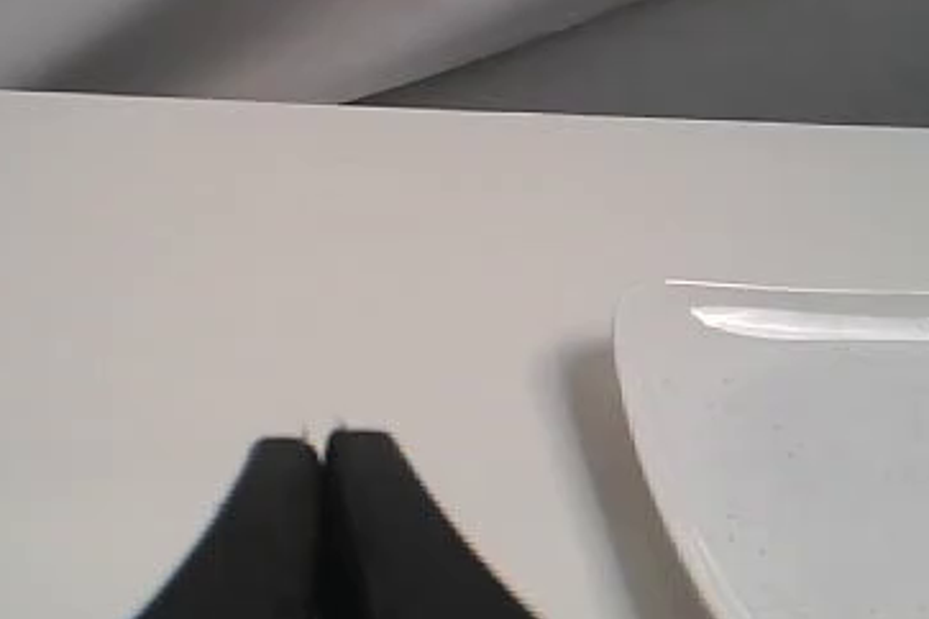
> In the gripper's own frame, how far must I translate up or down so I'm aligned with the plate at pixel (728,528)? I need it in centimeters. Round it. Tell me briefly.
You'd move 15 cm down.
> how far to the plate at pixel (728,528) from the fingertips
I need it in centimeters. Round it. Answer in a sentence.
The plate at pixel (728,528) is located 30 cm from the end effector's fingertips.
